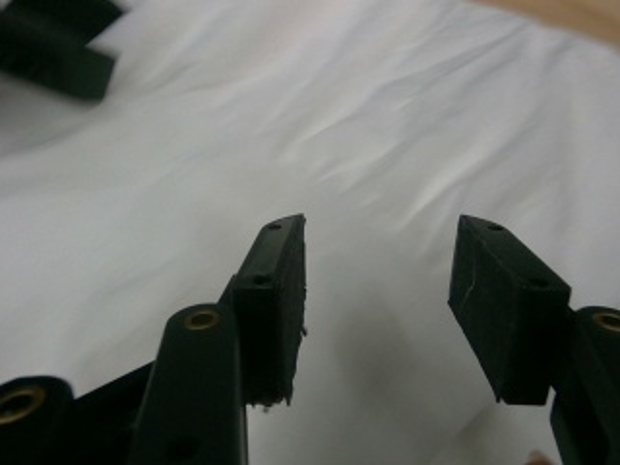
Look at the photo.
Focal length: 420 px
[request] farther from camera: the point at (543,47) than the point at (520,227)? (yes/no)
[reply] Yes.
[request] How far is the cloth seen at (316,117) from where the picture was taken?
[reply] About 24cm.
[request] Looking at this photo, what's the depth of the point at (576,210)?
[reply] About 20cm.
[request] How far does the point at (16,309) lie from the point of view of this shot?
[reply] About 19cm.
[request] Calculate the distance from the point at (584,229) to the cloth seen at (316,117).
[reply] About 15cm.
